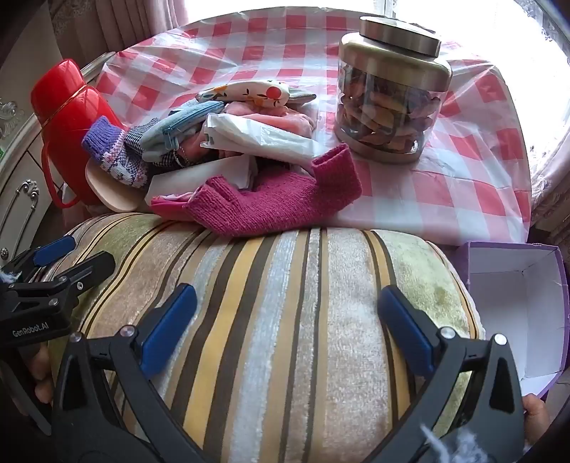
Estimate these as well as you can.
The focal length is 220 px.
1. Which has the larger distance to the camera, pixel (284, 65) or pixel (169, 308)?
pixel (284, 65)
2. Which has the larger distance to the camera, pixel (235, 176) or pixel (180, 324)?
pixel (235, 176)
3. Which has the larger distance to the camera, pixel (433, 188) or pixel (156, 349)?
pixel (433, 188)
4. Judging from the image, how far is pixel (235, 176) from pixel (169, 308)?
13.5 centimetres
5. I want to know how far pixel (392, 263) is from the camera.
13.2 centimetres
6. Distance from pixel (433, 188) to pixel (284, 65)?
44.9 centimetres
